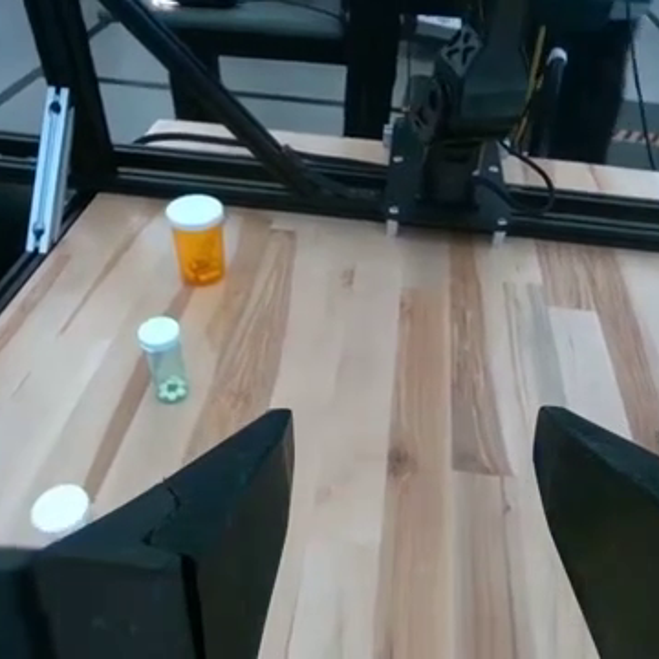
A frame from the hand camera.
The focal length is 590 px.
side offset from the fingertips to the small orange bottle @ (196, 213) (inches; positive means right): -5.8
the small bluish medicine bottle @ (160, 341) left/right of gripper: left
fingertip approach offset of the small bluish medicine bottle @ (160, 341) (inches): 10.2
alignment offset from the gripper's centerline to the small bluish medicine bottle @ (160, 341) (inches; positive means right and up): (-5.6, -3.4)
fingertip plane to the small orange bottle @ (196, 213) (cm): 39.2
